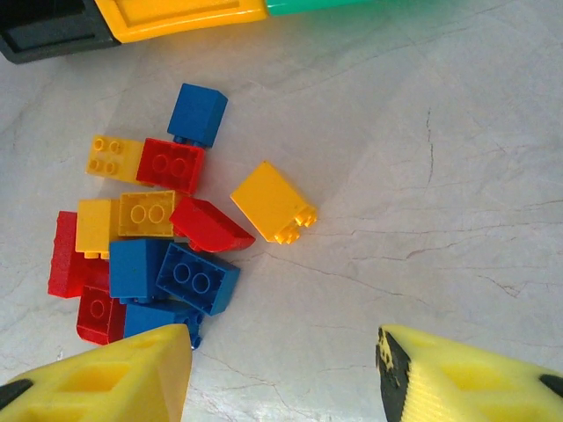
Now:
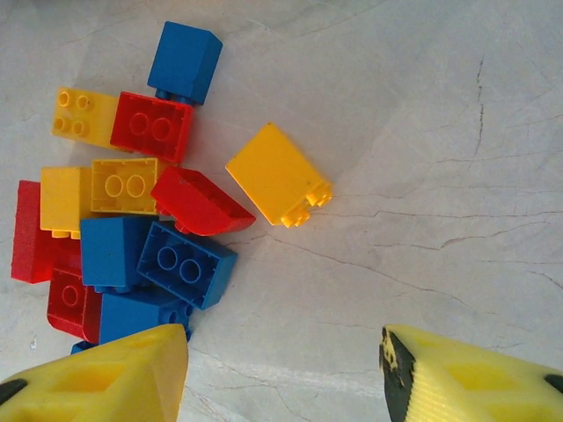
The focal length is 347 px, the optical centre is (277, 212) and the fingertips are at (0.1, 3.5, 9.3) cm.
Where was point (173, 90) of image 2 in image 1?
[188, 136]
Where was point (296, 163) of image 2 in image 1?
[286, 192]
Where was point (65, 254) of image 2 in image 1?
[95, 273]
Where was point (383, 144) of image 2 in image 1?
[357, 176]
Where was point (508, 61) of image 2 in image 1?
[449, 111]
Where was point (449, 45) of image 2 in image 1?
[404, 99]
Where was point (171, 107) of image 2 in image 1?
[187, 150]
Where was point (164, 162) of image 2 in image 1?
[180, 193]
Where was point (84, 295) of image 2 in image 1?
[109, 307]
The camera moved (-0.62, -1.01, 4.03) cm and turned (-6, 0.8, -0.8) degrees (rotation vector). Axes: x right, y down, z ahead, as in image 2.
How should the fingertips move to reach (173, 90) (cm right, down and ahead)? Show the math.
Same point in image 1: (188, 136)
Lens distortion: small
Corrected for the turn = (188, 136) rotated by (6, -0.8, 0.8) degrees = (181, 95)
Shift in x = 181 - 173 = 8 px, too small to triangulate
Depth by eye ≈ 19.6 cm
Right of the camera = (x - centre x) * depth / focal length = (173 - 277) * 19.6 / 347 = -5.9 cm
Down from the camera = (y - centre y) * depth / focal length = (90 - 212) * 19.6 / 347 = -6.9 cm
From the fingertips = (right, down, depth) - fingertips = (-5.9, -6.9, 19.6) - (0.1, 3.5, 9.3) = (-6.0, -10.4, 10.3) cm
Would closing now pinch that exact spot? no
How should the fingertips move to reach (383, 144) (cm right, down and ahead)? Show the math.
Same point in image 1: (357, 176)
Lens distortion: small
Corrected for the turn = (357, 176) rotated by (6, -0.8, 0.8) degrees = (354, 140)
Shift in x = 354 - 383 = -29 px
Pixels from centre = 354 - 277 = 77 px
Depth = (focal length * move right - pixels from centre * move ahead) / shift = (347 * (-0.62) - 77 * 4.03) / (-29) = (-215.14 - 310.31) / (-29) = -525.45 / (-29) = 18.1 cm
Right of the camera = (x - centre x) * depth / focal length = (383 - 277) * 18.1 / 347 = 5.5 cm
Down from the camera = (y - centre y) * depth / focal length = (144 - 212) * 18.1 / 347 = -3.5 cm
From the fingertips = (right, down, depth) - fingertips = (5.5, -3.5, 18.1) - (0.1, 3.5, 9.3) = (5.4, -7.0, 8.8) cm
Would closing now pinch that exact spot? no
